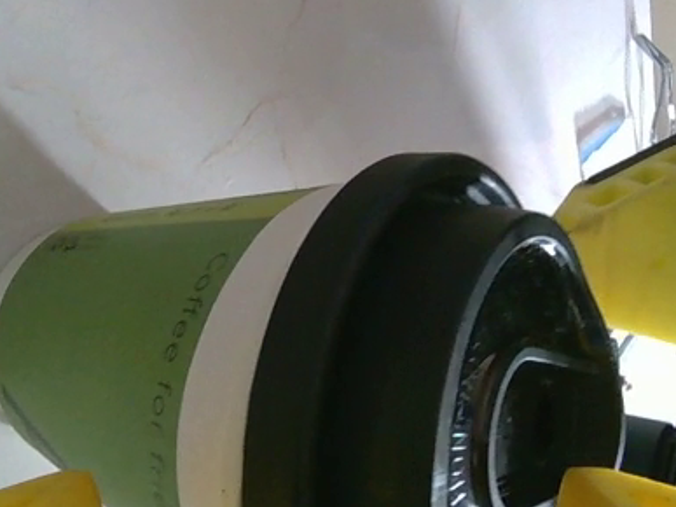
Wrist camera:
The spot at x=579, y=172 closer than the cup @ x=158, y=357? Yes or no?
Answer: no
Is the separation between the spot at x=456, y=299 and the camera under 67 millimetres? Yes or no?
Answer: no
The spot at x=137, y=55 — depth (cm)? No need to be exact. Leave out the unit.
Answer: 19
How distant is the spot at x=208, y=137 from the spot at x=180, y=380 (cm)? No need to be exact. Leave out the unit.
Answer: 13
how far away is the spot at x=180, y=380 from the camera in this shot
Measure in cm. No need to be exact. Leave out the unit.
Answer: 10
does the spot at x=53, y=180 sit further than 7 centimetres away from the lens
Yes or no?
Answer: yes
